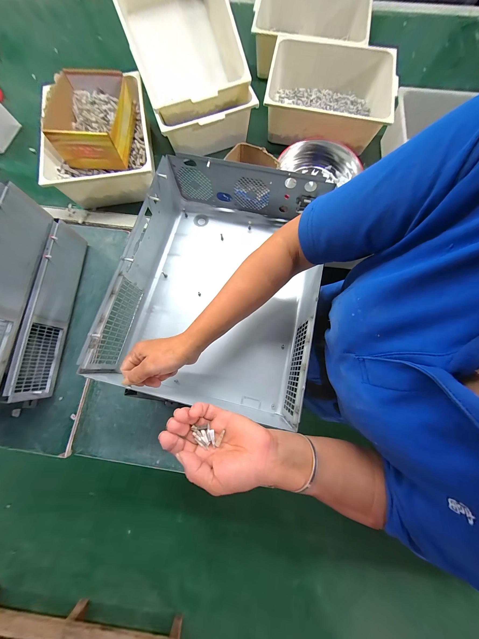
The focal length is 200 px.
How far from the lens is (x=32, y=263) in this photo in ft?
1.44

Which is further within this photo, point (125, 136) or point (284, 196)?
point (125, 136)

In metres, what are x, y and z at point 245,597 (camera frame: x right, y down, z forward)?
(0.032, 1.611, 1.188)

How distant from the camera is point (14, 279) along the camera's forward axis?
40.7 centimetres

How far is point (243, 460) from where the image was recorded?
216 millimetres

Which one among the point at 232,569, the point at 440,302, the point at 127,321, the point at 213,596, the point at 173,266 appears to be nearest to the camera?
the point at 440,302

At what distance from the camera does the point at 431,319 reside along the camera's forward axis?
16.8 centimetres

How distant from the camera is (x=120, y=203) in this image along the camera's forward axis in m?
0.62

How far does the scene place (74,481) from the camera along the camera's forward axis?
117.1 centimetres

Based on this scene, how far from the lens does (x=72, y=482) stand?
116.7 centimetres

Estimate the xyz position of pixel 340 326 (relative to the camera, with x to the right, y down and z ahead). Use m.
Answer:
(0.118, 0.009, 0.240)

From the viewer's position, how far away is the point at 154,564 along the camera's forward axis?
111.5cm

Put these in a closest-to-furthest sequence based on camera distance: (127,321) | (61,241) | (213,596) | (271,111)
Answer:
(127,321) < (61,241) < (271,111) < (213,596)

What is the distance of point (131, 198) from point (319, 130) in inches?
23.02

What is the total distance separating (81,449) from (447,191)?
0.74 meters

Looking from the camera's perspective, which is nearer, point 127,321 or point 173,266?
point 127,321

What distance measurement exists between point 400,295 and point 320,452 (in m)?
0.20

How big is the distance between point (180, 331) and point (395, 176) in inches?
14.78

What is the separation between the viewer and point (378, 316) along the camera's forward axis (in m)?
0.20

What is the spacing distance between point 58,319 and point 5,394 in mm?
177

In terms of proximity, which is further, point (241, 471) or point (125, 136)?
point (125, 136)

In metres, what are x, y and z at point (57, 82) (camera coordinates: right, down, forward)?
(-0.491, -0.639, 0.552)

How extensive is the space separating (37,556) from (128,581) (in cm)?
47.0
